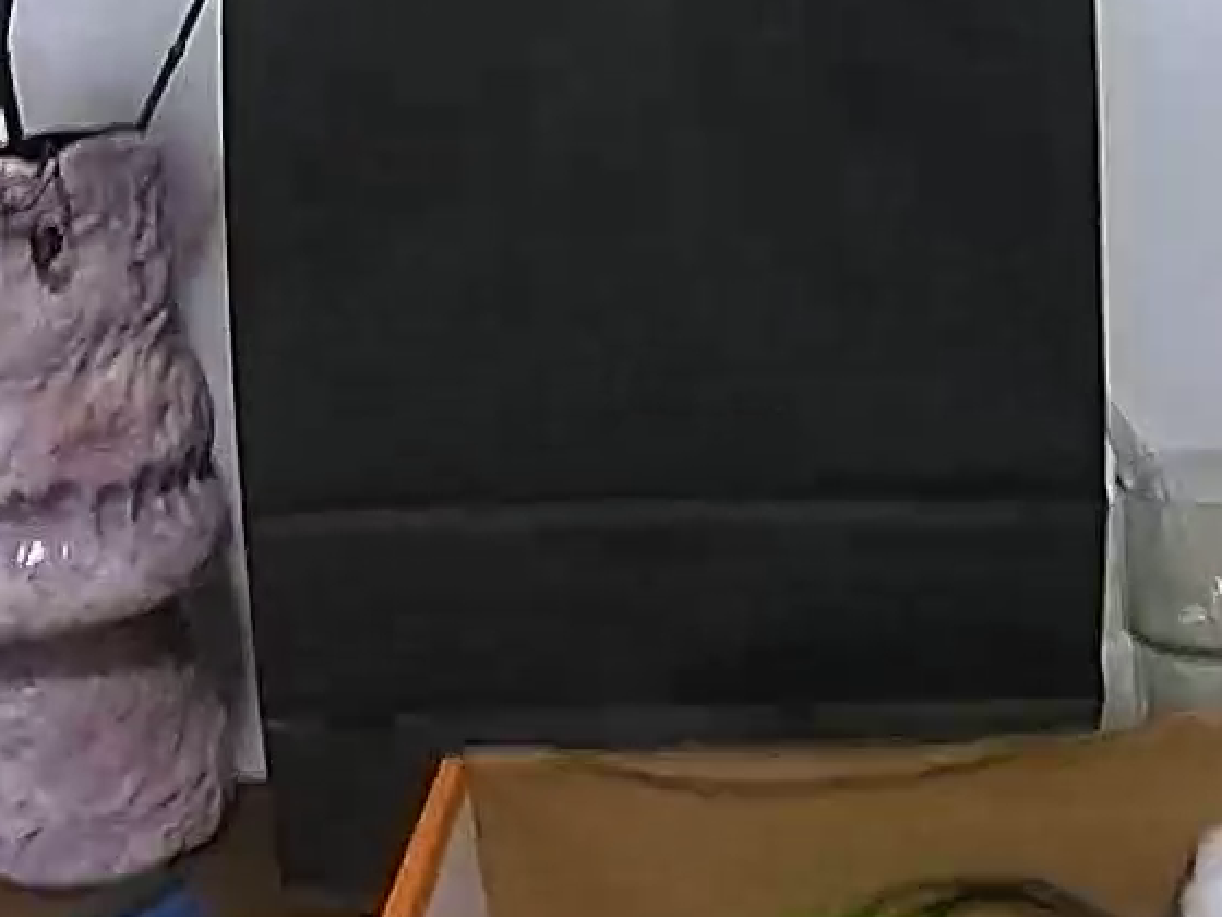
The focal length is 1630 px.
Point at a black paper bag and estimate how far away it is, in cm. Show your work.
Position in the image: (664, 219)
Endpoints: (236, 364), (1101, 322)
Size in the image = sqrt((1101 - 236)^2 + (364 - 322)^2) = 866 px
Physical size: about 24.7 cm
Distance from the camera = focal length * physical size / size in the image = 1630 * 24.7 / 866 = 46.5 cm
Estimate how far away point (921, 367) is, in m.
0.455
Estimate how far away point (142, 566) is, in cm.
47.9
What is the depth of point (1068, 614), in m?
0.469
